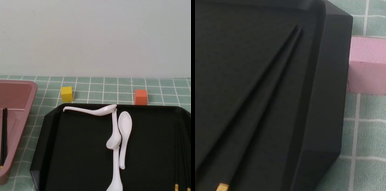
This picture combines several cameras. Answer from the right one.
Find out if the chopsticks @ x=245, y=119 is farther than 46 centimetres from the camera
No.
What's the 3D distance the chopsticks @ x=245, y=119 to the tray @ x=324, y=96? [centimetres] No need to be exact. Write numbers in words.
Six centimetres.
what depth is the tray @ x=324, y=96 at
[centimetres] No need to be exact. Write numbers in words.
Twenty-nine centimetres.
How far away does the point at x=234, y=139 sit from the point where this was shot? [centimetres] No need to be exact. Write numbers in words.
Twenty-nine centimetres.
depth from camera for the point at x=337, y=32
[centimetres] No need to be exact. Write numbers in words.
Thirty-five centimetres.
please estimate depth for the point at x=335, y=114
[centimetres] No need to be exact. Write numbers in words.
Twenty-eight centimetres.
